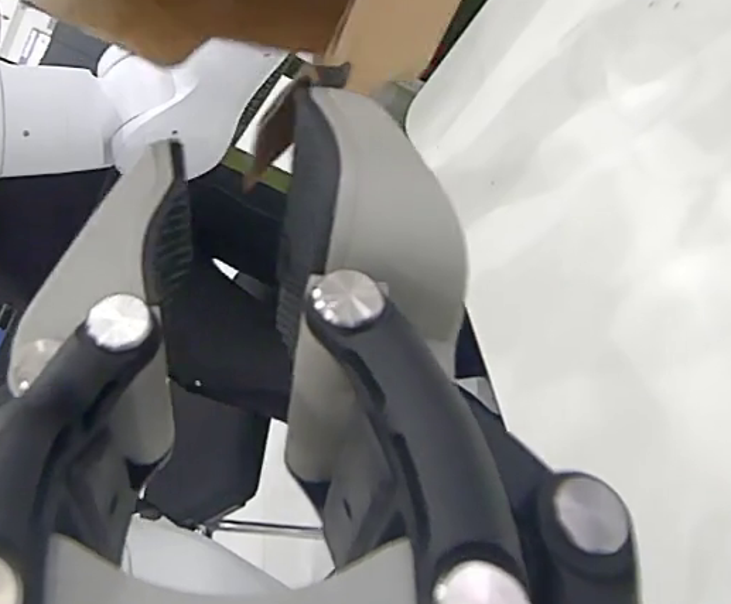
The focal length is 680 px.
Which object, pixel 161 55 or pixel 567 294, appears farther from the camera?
pixel 567 294

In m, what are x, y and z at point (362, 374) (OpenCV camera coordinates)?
(-0.001, 0.008, 0.084)

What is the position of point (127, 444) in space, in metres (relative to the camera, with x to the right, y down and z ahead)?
(-0.030, 0.018, 0.087)

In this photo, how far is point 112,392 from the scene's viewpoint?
0.260 feet

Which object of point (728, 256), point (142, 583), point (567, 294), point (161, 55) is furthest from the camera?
point (567, 294)

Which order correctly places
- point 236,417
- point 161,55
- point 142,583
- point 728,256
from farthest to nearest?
point 236,417
point 728,256
point 161,55
point 142,583

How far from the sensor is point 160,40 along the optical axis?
12.9 centimetres

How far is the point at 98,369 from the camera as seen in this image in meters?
0.079

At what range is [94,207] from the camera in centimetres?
77.3

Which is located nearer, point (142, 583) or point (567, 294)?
point (142, 583)

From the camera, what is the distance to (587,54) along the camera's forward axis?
52.4 cm

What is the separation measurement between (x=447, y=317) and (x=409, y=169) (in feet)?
0.074

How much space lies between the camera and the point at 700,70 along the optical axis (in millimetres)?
427

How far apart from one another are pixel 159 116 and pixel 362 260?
41.9 cm

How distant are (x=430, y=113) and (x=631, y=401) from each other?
39.9 cm

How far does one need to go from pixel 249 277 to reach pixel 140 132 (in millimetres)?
514

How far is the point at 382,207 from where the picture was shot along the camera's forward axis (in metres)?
0.100

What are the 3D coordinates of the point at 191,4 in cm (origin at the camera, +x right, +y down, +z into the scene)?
(-3.9, -6.5, 13.8)

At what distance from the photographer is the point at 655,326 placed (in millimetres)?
416

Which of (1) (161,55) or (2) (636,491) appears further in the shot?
(2) (636,491)

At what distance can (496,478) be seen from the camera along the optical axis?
0.078 m

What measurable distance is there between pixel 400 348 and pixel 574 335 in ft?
1.313

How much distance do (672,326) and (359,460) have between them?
35.8 centimetres
